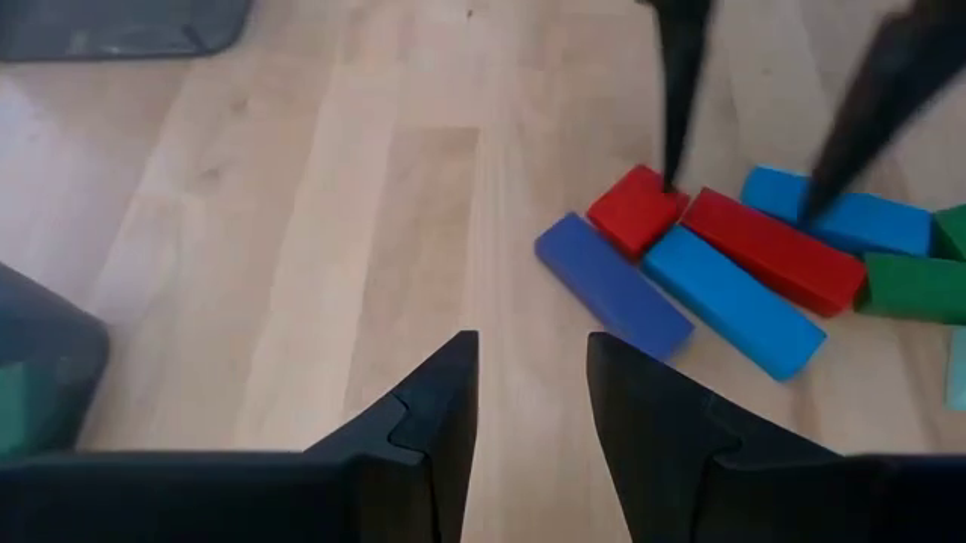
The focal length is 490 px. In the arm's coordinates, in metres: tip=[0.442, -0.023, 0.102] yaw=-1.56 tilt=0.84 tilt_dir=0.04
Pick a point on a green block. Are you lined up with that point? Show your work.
Green block: at (916, 285)
Going straight down, the gripper lands at: (523, 442)
Gap right in the picture ≈ 0.167 m
Gap up in the picture ≈ 0.057 m
Picture right, in the arm's axes = (cos(yaw), sin(yaw)) = (cos(-1.56), sin(-1.56)) = (0.011, -1.000)
Picture up, in the arm's axes = (-sin(yaw), cos(yaw)) = (1.000, 0.011)
Move = gap right × picture right + gap up × picture up = 0.167 × (0.011, -1.000) + 0.057 × (1.000, 0.011) = (0.059, -0.166) m
Goal = tip + move = (0.442, -0.023) + (0.059, -0.166) = (0.501, -0.189) m
Distance to move = √(0.059² + (-0.166)²) = 0.176 m
Lined up (within 0.02 m)? 0.176 ≥ 0.02, so no
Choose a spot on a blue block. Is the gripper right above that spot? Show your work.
Blue block: at (625, 302)
Going straight down, the gripper lands at: (523, 442)
Gap right in the picture ≈ 0.045 m
Gap up in the picture ≈ 0.054 m
Picture right, in the arm's axes = (cos(yaw), sin(yaw)) = (cos(-1.56), sin(-1.56)) = (0.011, -1.000)
Picture up, in the arm's axes = (-sin(yaw), cos(yaw)) = (1.000, 0.011)
Move = gap right × picture right + gap up × picture up = 0.045 × (0.011, -1.000) + 0.054 × (1.000, 0.011) = (0.054, -0.044) m
Goal = tip + move = (0.442, -0.023) + (0.054, -0.044) = (0.496, -0.067) m
Distance to move = √(0.054² + (-0.044)²) = 0.070 m
Lined up (within 0.02 m)? 0.070 ≥ 0.02, so no
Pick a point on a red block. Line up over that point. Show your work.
Red block: at (809, 272)
Going straight down, the gripper lands at: (523, 442)
Gap right in the picture ≈ 0.125 m
Gap up in the picture ≈ 0.065 m
Picture right, in the arm's axes = (cos(yaw), sin(yaw)) = (cos(-1.56), sin(-1.56)) = (0.011, -1.000)
Picture up, in the arm's axes = (-sin(yaw), cos(yaw)) = (1.000, 0.011)
Move = gap right × picture right + gap up × picture up = 0.125 × (0.011, -1.000) + 0.065 × (1.000, 0.011) = (0.066, -0.124) m
Goal = tip + move = (0.442, -0.023) + (0.066, -0.124) = (0.508, -0.147) m
Distance to move = √(0.066² + (-0.124)²) = 0.140 m
Already lined up (within 0.02 m)? 0.140 ≥ 0.02, so no
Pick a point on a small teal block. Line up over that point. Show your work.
Small teal block: at (743, 309)
Going straight down, the gripper lands at: (523, 442)
Gap right in the picture ≈ 0.093 m
Gap up in the picture ≈ 0.049 m
Picture right, in the arm's axes = (cos(yaw), sin(yaw)) = (cos(-1.56), sin(-1.56)) = (0.011, -1.000)
Picture up, in the arm's axes = (-sin(yaw), cos(yaw)) = (1.000, 0.011)
Move = gap right × picture right + gap up × picture up = 0.093 × (0.011, -1.000) + 0.049 × (1.000, 0.011) = (0.050, -0.092) m
Goal = tip + move = (0.442, -0.023) + (0.050, -0.092) = (0.492, -0.115) m
Distance to move = √(0.050² + (-0.092)²) = 0.105 m
Already lined up (within 0.02 m)? 0.105 ≥ 0.02, so no
